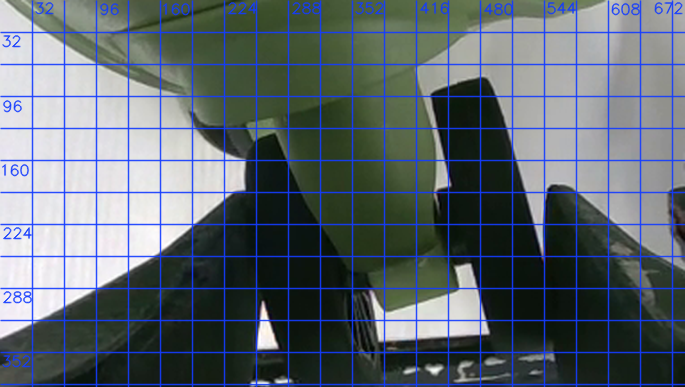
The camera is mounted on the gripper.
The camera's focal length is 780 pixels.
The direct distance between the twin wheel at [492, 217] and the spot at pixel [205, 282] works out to 2 inches.
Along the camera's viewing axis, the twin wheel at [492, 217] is 5 inches out.
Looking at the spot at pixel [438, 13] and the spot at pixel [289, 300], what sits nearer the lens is the spot at pixel [438, 13].
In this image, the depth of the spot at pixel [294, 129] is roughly 5 inches.
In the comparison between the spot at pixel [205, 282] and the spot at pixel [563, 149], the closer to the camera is the spot at pixel [205, 282].
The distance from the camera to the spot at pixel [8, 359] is 3 inches.
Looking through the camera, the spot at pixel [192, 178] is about 13 inches away.
